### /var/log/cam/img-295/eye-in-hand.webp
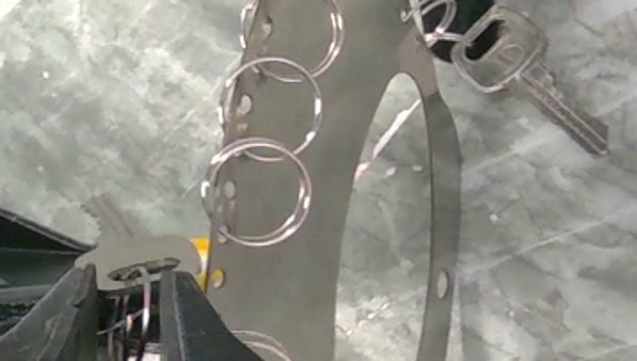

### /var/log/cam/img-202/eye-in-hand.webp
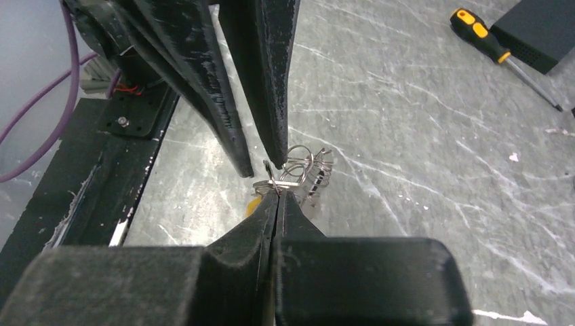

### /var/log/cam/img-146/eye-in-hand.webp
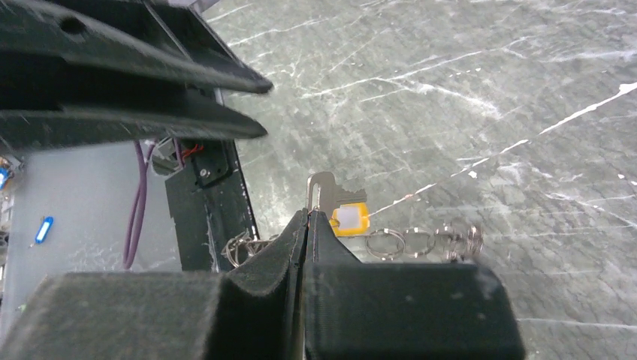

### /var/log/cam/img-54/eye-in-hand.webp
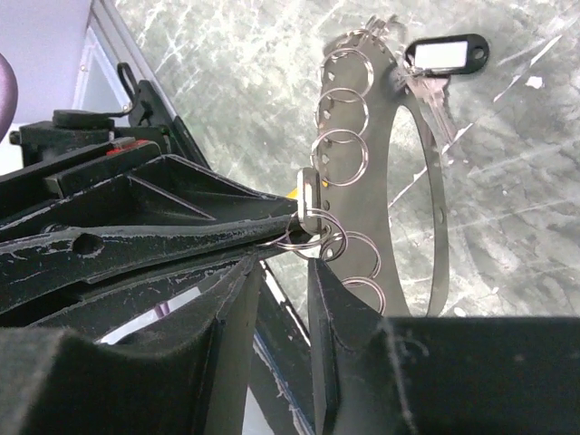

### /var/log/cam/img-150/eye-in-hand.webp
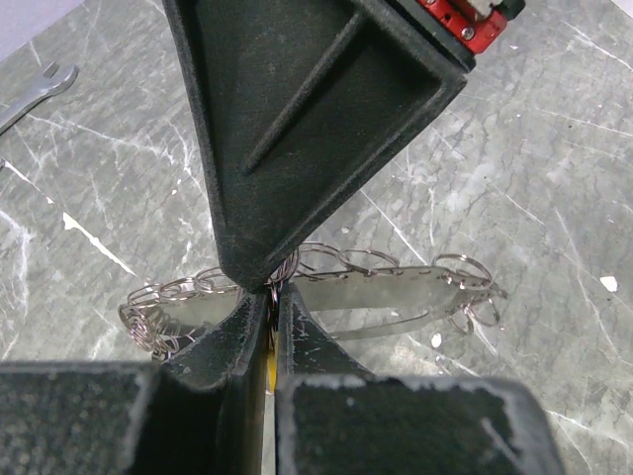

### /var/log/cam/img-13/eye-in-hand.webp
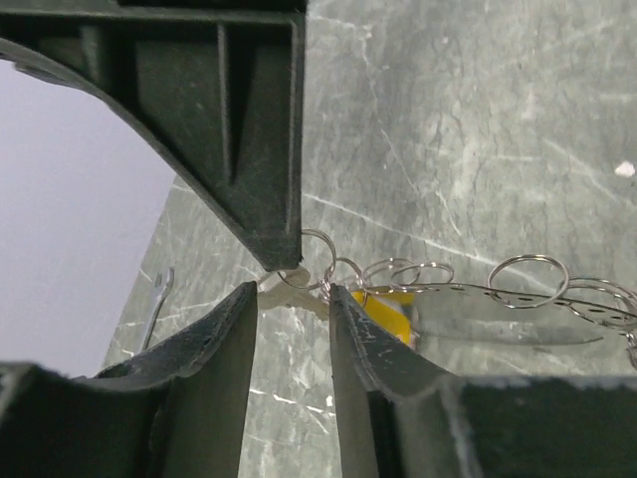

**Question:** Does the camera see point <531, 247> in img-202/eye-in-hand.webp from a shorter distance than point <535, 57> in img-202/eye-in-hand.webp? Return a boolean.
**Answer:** true

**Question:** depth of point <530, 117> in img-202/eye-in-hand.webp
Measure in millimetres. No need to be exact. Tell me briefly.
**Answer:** I'd estimate 381 millimeters.

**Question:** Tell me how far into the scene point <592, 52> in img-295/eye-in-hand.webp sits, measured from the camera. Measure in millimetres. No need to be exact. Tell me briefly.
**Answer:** About 242 millimeters from the camera.

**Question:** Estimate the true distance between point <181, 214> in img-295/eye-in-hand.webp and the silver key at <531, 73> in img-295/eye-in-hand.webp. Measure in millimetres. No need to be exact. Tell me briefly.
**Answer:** I'd say 142 millimeters.

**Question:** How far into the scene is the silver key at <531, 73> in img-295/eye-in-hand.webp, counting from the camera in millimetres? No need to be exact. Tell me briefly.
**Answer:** 249 millimeters or so.

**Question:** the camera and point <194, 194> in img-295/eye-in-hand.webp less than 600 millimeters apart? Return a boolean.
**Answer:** true

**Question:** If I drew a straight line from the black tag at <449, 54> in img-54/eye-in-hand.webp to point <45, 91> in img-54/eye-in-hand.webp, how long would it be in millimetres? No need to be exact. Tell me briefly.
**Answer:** 657 millimeters

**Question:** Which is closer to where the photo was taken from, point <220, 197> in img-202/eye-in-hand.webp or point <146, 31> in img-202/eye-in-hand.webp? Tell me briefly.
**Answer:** Point <146, 31> in img-202/eye-in-hand.webp, I think.

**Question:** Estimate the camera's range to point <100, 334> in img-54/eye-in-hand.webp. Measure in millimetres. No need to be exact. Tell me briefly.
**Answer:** Around 145 millimeters.

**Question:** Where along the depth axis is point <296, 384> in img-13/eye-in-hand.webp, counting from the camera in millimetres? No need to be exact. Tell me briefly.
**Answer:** It's about 350 millimeters away.

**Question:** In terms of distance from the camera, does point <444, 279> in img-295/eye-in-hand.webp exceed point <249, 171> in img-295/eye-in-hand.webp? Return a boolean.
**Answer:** true

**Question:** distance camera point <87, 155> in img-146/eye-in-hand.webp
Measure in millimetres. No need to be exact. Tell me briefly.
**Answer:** Somewhere near 600 millimeters.

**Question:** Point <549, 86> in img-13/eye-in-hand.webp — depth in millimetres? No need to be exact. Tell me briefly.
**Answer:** 303 millimeters or so.

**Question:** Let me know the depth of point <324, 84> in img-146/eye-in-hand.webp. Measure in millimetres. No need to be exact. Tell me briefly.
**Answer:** About 449 millimeters.

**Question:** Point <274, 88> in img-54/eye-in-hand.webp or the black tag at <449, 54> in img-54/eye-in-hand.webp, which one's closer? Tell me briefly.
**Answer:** I'd say the black tag at <449, 54> in img-54/eye-in-hand.webp.

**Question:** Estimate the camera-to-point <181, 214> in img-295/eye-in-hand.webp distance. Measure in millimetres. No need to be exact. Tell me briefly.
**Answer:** Somewhere near 312 millimeters.

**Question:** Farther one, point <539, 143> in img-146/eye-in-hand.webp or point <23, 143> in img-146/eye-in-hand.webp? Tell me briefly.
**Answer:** My answer is point <539, 143> in img-146/eye-in-hand.webp.

